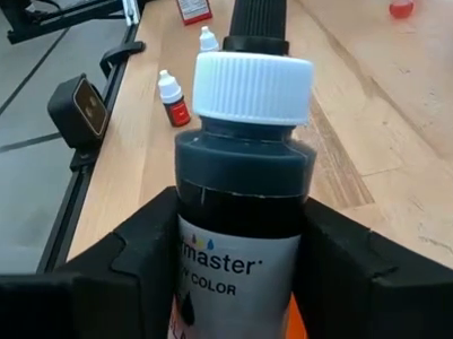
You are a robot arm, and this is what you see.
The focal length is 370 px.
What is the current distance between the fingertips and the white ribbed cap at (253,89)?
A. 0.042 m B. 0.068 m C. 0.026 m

A

